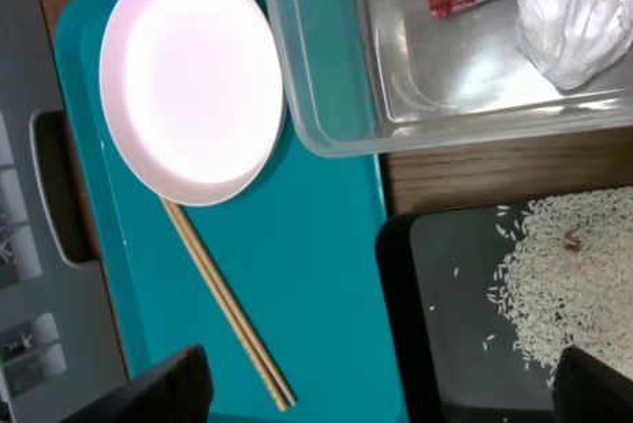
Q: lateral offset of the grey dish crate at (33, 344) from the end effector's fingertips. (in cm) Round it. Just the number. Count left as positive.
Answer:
32
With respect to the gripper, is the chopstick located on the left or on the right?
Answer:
left
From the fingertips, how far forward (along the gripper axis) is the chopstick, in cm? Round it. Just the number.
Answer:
22
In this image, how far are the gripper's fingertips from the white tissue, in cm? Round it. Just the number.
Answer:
20
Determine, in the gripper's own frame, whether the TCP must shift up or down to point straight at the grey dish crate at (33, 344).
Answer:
down
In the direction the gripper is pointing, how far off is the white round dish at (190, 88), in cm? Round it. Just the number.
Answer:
30
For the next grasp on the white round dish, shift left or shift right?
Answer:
left
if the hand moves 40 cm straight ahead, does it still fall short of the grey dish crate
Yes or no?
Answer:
no
